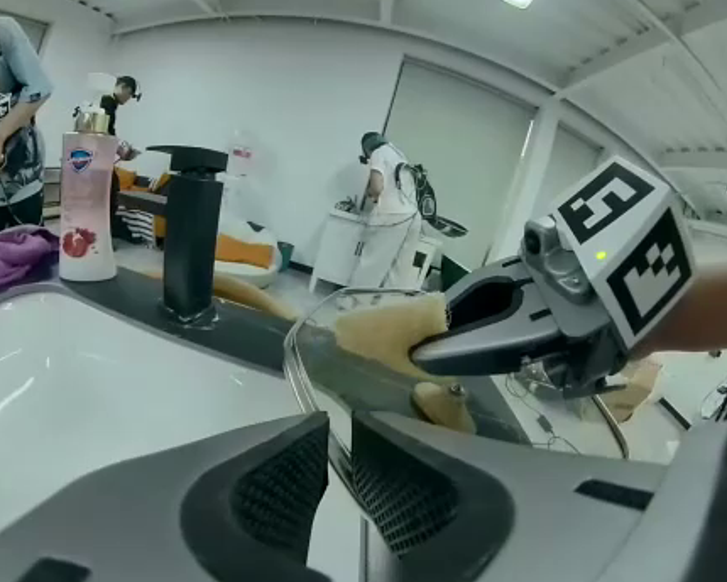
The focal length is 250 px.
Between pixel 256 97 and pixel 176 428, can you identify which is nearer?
pixel 176 428

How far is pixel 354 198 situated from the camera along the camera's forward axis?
8.611 feet

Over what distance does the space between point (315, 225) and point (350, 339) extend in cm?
267.5

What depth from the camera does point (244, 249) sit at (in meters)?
2.13

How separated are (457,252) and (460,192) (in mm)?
695

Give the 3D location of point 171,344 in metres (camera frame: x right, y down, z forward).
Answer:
(-0.186, 0.054, 0.207)

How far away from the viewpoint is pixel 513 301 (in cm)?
16.7

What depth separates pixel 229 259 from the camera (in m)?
1.93

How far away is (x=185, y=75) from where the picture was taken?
2.09 meters

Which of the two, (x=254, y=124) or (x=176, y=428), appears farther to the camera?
(x=254, y=124)

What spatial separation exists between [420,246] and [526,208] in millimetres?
1452

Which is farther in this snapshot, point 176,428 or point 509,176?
point 509,176

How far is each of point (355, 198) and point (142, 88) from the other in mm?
3307

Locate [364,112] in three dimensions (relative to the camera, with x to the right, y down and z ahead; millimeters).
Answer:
(41, -1859, 2339)

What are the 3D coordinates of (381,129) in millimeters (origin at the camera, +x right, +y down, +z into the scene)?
(212, -1683, 2403)

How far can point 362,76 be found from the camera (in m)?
2.21

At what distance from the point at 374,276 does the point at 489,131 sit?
2162 mm

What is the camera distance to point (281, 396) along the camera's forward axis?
0.20m

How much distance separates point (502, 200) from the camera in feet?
8.90

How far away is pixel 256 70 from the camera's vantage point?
2140 millimetres

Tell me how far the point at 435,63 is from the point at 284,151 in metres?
1.90
